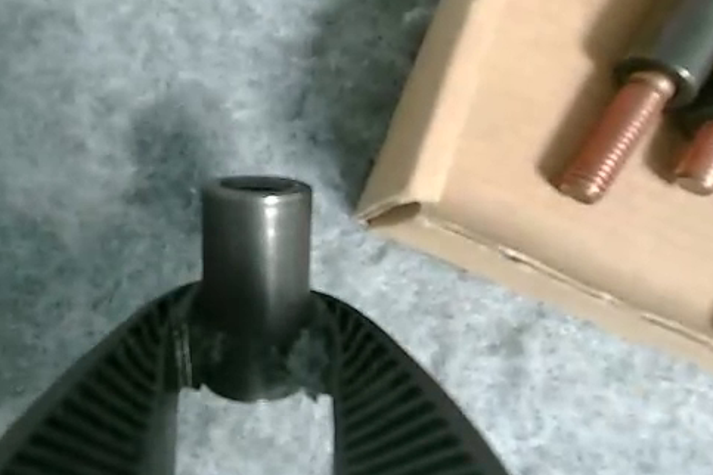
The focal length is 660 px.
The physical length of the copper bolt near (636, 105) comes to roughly 3.2 cm.
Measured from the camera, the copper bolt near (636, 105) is 14.1 cm away.
